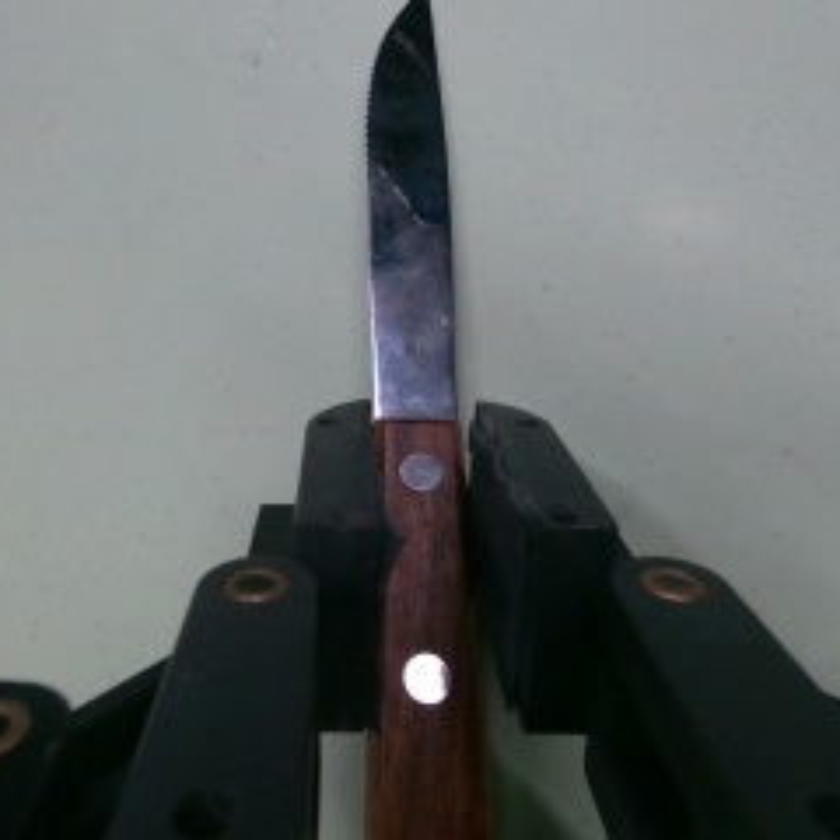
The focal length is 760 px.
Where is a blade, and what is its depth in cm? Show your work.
Position in the image: (407, 222)
Endpoints: (371, 212), (444, 209)
Size in pixels = sqrt((444 - 371)^2 + (212 - 209)^2) = 73 px
Actual size ≈ 1.3 cm
Distance = focal length * actual size / size in pixels = 760 * 1.3 / 73 = 13.5 cm
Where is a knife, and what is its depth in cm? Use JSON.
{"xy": [428, 775], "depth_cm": 7.6}
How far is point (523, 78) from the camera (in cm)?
14.8
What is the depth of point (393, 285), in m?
0.117
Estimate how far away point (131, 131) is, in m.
0.168
